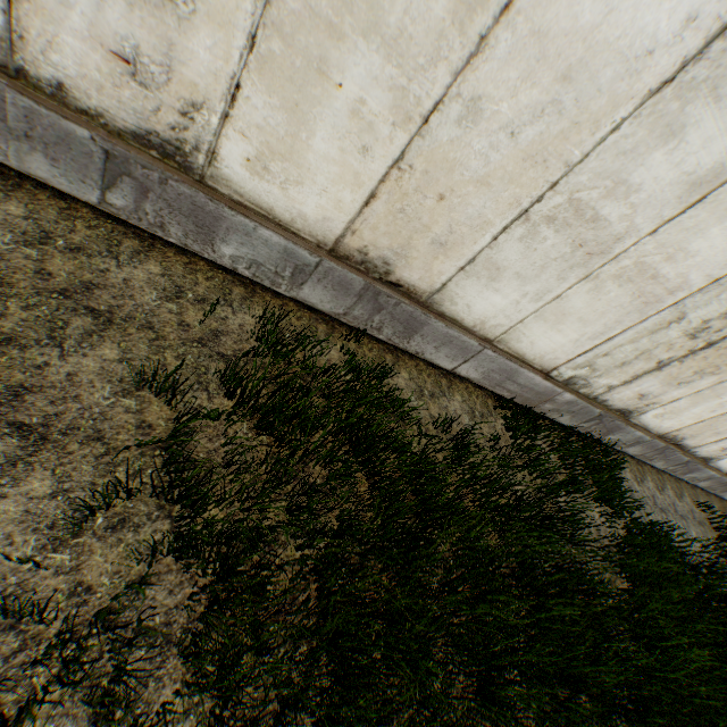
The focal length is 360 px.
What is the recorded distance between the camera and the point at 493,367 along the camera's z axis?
505cm

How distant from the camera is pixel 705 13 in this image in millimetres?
2252

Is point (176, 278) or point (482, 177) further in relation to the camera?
point (176, 278)

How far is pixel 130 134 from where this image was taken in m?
2.71

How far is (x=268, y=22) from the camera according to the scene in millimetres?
2242

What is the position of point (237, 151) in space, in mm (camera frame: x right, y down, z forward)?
(-975, -1646, 2824)

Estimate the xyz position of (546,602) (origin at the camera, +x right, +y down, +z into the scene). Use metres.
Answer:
(1.87, 2.44, 3.71)

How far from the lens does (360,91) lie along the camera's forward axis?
253 centimetres

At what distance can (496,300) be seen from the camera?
4.11 meters

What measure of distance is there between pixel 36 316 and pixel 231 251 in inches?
62.0

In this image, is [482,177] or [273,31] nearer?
[273,31]

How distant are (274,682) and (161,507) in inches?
48.9

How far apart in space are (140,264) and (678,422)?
8568mm

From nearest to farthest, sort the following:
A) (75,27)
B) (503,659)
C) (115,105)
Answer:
(75,27) < (115,105) < (503,659)

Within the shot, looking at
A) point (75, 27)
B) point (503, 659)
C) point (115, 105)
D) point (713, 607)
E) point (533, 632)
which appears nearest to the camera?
point (75, 27)

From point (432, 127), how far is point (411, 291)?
1.59 metres

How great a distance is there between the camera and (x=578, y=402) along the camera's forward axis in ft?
19.2

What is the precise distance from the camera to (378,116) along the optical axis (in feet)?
8.71

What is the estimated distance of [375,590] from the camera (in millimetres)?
2648

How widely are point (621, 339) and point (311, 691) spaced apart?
196 inches

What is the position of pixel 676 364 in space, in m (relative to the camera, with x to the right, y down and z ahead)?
(4.43, 0.01, 5.14)

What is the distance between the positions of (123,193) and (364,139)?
2042mm
